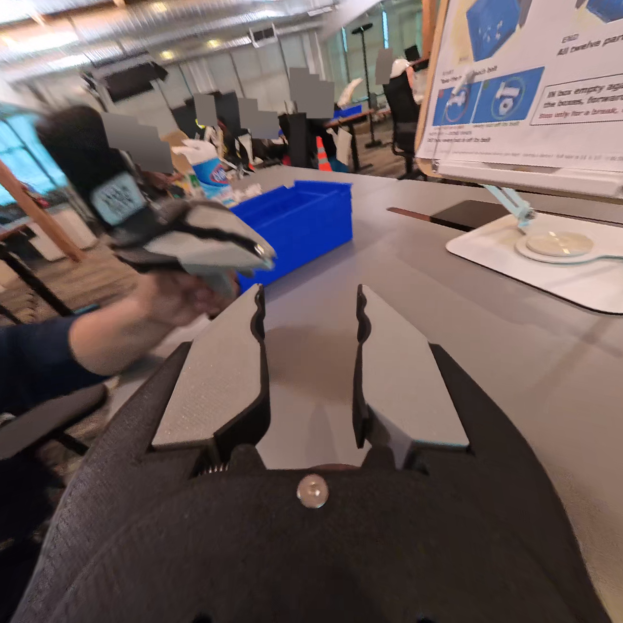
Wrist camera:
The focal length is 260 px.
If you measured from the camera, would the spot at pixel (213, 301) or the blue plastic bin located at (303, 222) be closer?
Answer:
spot at pixel (213, 301)
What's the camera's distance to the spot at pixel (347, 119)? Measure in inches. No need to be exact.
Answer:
152
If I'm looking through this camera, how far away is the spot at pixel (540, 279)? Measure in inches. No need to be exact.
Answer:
12
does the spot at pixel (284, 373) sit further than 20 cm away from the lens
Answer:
yes
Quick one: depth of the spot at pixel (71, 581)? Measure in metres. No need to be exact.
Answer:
0.04
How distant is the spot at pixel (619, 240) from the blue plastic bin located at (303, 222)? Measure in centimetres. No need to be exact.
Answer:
41
